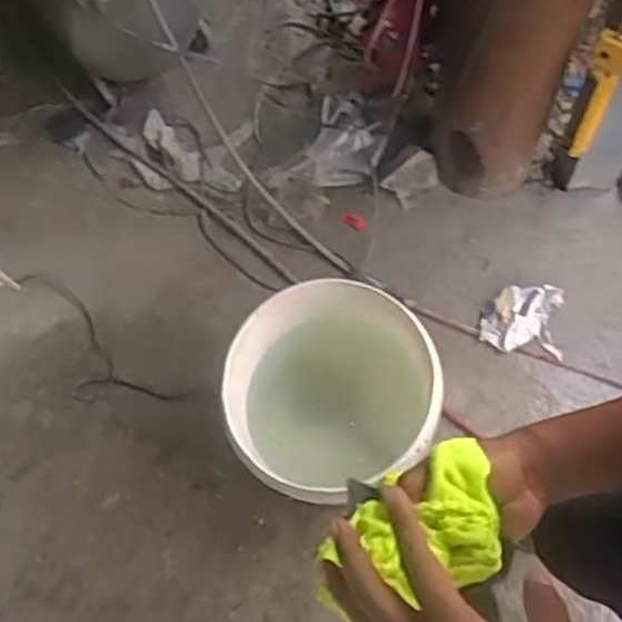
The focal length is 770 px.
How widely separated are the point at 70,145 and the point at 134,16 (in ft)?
1.340

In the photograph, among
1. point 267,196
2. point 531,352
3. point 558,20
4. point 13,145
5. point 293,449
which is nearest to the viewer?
point 558,20

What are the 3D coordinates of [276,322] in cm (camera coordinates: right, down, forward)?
(-5.1, 1.6, 115.1)

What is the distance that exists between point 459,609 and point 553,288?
1.143m

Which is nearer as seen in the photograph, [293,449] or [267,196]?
[293,449]

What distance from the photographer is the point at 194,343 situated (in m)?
1.529

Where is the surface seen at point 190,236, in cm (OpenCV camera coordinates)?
(-25.1, -15.8, 163.2)

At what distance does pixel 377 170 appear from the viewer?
1596mm

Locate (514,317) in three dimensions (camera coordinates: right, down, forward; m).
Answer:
(0.389, 0.011, 1.458)

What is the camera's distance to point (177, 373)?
4.948 ft

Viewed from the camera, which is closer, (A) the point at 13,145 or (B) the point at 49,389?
(B) the point at 49,389

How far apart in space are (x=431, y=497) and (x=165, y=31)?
4.118 feet

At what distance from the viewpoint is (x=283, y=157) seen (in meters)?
1.705

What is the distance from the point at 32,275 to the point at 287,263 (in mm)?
523

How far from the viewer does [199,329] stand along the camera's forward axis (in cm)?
154.1

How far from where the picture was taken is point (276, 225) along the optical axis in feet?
5.237

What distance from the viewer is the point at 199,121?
173.1cm

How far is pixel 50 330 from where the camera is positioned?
156.0cm

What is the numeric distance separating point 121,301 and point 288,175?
1.426 ft

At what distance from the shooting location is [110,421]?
149.3 centimetres

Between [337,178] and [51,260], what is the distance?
24.30 inches

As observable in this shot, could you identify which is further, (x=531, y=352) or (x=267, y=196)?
(x=267, y=196)

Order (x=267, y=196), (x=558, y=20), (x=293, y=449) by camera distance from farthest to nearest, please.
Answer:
(x=267, y=196) > (x=293, y=449) > (x=558, y=20)
